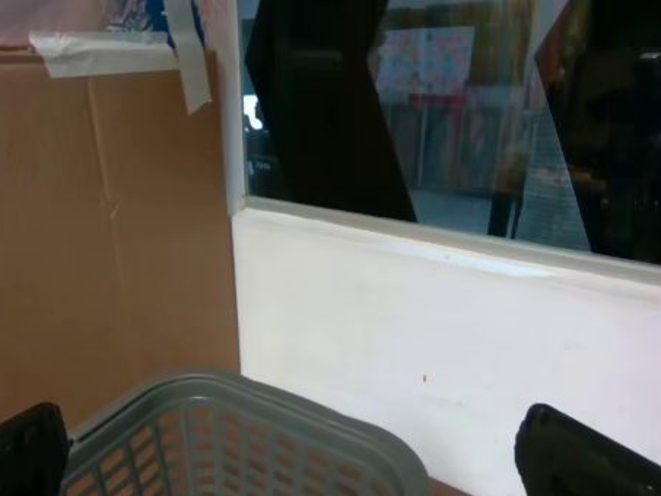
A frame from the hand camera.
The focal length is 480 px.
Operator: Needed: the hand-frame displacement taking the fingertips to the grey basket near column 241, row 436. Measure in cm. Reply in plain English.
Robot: 4.9 cm to the left, 30.7 cm down and 29.2 cm forward, gripper frame.
